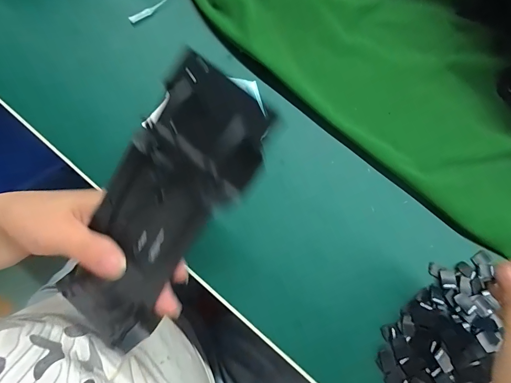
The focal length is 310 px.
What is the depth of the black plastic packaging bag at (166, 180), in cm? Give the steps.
Edges: (245, 90), (91, 328)
Physical size ≈ 16.9 cm
Size in the image = √((245 - 91)² + (328 - 90)²) = 283 px
Depth = focal length · physical size / size in the image = 310 · 16.9 / 283 = 18.5 cm
